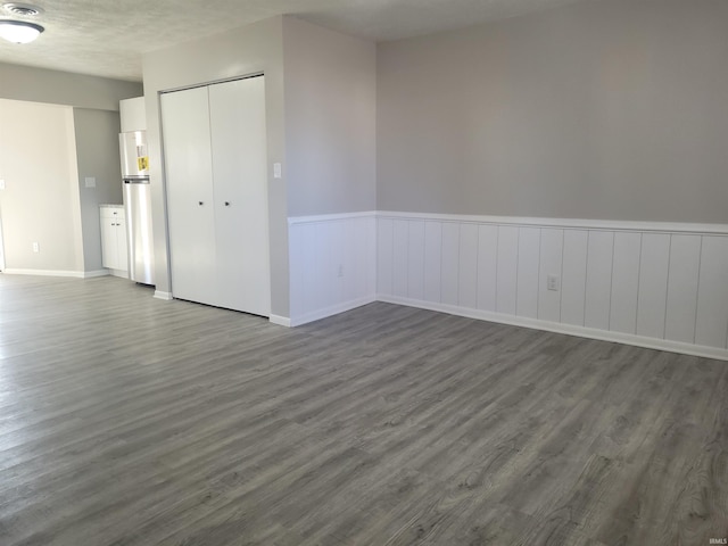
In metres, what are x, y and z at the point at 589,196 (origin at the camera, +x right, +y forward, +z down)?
(1.66, 4.01, -0.57)

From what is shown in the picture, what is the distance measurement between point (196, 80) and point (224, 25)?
0.67 meters

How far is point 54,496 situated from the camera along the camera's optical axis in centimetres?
208

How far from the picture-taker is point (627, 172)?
3.82 meters

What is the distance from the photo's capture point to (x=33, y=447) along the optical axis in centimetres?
246

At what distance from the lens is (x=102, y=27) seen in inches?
171

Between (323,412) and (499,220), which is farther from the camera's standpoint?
(499,220)

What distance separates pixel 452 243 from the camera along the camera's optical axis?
15.7ft

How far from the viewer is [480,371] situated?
3426 mm

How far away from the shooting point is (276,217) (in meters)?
4.40

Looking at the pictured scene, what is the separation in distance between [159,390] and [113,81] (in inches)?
194

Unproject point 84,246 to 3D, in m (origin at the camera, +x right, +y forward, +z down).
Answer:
(-3.46, 6.73, -0.33)

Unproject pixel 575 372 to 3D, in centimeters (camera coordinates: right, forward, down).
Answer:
(132, 339, 62)

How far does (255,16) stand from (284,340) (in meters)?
2.45

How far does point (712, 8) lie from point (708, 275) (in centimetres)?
168

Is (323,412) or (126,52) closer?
(323,412)

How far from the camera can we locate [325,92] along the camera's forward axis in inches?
180

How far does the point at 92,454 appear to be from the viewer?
2.41m

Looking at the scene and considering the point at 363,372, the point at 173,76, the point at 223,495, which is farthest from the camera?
the point at 173,76

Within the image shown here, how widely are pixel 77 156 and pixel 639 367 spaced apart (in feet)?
21.0

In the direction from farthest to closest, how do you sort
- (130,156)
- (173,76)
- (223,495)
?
(130,156) → (173,76) → (223,495)

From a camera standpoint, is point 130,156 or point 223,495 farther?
point 130,156

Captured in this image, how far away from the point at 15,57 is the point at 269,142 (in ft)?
10.2
